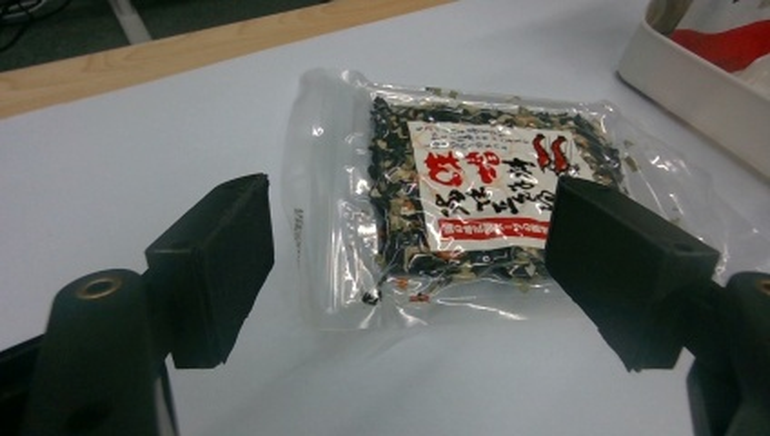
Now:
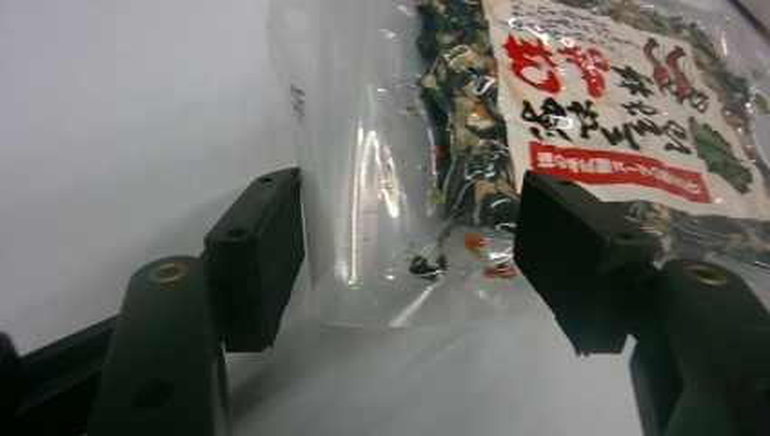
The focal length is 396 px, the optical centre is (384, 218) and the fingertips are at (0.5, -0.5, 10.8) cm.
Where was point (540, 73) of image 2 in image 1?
[448, 175]
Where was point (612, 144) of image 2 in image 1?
[498, 212]
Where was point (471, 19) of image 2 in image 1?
[403, 148]
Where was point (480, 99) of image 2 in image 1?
[408, 197]
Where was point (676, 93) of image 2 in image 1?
[554, 169]
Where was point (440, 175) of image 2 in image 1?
[381, 246]
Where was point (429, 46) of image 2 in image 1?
[374, 171]
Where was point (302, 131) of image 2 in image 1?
[301, 234]
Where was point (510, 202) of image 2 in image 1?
[427, 257]
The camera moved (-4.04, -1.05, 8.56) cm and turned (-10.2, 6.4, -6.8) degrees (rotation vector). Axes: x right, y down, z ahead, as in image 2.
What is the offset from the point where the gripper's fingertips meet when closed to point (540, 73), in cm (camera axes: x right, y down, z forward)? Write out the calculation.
Same point in image 1: (448, 175)
Lens distortion: small
Corrected for the turn = (448, 175) rotated by (10.2, -6.4, 6.8) degrees = (414, 108)
Disparity in x = 414 − 540 = -126 px
Pixels from centre = 414 − 384 = 30 px
Depth = (focal length × move right − pixels from centre × move ahead) ÷ disparity = (396 × (-4.04) − 30 × 8.56) ÷ (-126) = (-1599.84 − 256.8) ÷ (-126) = -1856.64 ÷ (-126) = 14.7 cm
Right of the camera = (x − centre x) × depth ÷ focal length = (540 − 384) × 14.7 ÷ 396 = 5.8 cm
Down from the camera = (y − centre y) × depth ÷ focal length = (73 − 218) × 14.7 ÷ 396 = -5.4 cm
From the fingertips = (right, down, depth) − fingertips = (5.8, -5.4, 14.7) − (0.5, -0.5, 10.8) = (5.3, -4.9, 3.9) cm
Is that point where the fingertips would close? no
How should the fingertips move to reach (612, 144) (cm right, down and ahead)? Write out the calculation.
Same point in image 1: (498, 212)
Lens distortion: small
Corrected for the turn = (498, 212) rotated by (10.2, -6.4, 6.8) degrees = (457, 153)
Disparity in x = 457 − 612 = -155 px
Pixels from centre = 457 − 384 = 73 px
Depth = (focal length × move right − pixels from centre × move ahead) ÷ disparity = (396 × (-4.04) − 73 × 8.56) ÷ (-155) = (-1599.84 − 624.88) ÷ (-155) = -2224.72 ÷ (-155) = 14.4 cm
Right of the camera = (x − centre x) × depth ÷ focal length = (612 − 384) × 14.4 ÷ 396 = 8.3 cm
Down from the camera = (y − centre y) × depth ÷ focal length = (144 − 218) × 14.4 ÷ 396 = -2.7 cm
From the fingertips = (right, down, depth) − fingertips = (8.3, -2.7, 14.4) − (0.5, -0.5, 10.8) = (7.8, -2.2, 3.6) cm
Is that point where the fingertips would close? no
